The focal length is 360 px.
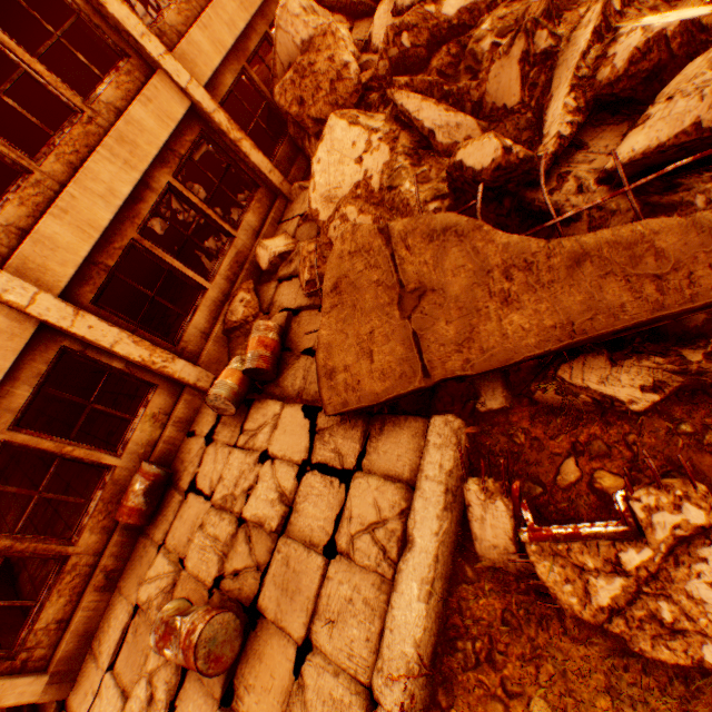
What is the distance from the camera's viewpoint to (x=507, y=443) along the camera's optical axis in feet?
11.2

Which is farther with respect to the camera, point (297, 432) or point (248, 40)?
point (248, 40)

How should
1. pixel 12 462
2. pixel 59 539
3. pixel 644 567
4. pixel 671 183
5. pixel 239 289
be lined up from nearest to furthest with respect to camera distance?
pixel 644 567, pixel 671 183, pixel 59 539, pixel 239 289, pixel 12 462

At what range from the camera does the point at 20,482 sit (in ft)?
34.8

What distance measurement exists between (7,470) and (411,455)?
606 inches

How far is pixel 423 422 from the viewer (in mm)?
3896

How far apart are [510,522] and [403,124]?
17.9ft

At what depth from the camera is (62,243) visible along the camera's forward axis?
5434 millimetres

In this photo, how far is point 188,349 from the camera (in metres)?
6.98

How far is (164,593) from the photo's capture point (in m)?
5.00

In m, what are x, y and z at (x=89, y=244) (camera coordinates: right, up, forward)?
(-4.26, 1.79, 5.69)

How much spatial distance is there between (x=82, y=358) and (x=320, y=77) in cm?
686

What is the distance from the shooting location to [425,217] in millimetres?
3664

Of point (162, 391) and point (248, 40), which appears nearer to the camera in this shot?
point (162, 391)

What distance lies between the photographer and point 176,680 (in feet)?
13.9

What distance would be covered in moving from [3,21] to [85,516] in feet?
36.3

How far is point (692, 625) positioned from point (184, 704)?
5.00 metres

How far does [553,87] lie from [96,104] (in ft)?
22.6

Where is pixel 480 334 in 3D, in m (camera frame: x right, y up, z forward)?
(1.14, 0.20, 3.28)

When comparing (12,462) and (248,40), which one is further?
(12,462)

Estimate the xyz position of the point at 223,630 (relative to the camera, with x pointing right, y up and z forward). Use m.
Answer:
(-1.36, -2.81, 3.65)

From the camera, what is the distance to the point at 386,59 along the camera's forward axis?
5895mm

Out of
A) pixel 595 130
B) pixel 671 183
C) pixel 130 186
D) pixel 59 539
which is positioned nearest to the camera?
pixel 671 183
